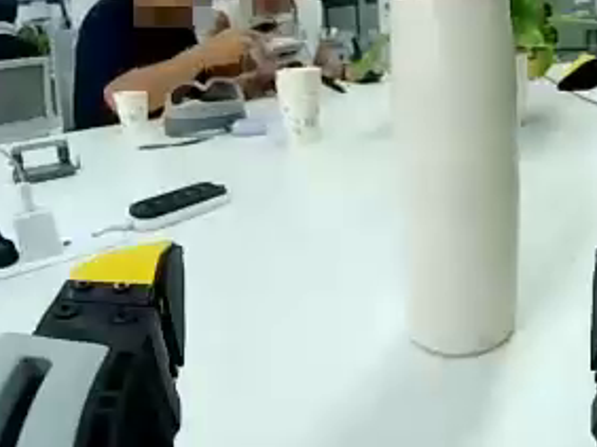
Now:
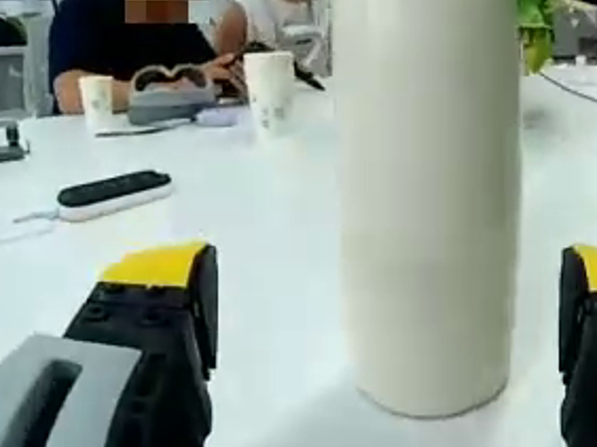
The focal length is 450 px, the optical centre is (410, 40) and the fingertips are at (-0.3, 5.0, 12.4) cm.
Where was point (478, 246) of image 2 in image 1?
[496, 237]
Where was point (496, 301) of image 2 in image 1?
[510, 267]
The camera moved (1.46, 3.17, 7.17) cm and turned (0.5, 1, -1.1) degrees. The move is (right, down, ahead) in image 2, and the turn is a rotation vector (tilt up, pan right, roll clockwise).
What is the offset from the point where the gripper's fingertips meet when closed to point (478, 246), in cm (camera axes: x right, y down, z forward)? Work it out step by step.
Same point in image 1: (496, 237)
Lens distortion: too large to triangulate
Estimated depth ~ 12.8 cm
Right of the camera ~ 2.1 cm
Down from the camera ~ 6.4 cm
From the fingertips = (right, down, depth) - fingertips = (2.1, 6.4, 12.8) - (-0.3, 5.0, 12.4) = (2.4, 1.4, 0.4) cm
Is that point where the fingertips would close? maybe
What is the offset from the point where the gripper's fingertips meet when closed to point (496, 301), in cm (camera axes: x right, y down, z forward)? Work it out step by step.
Same point in image 1: (510, 267)
Lens distortion: too large to triangulate
Estimated depth ~ 13.2 cm
Right of the camera ~ 2.9 cm
Down from the camera ~ 8.9 cm
From the fingertips = (right, down, depth) - fingertips = (2.9, 8.9, 13.2) - (-0.3, 5.0, 12.4) = (3.2, 3.9, 0.8) cm
Is that point where the fingertips would close? no
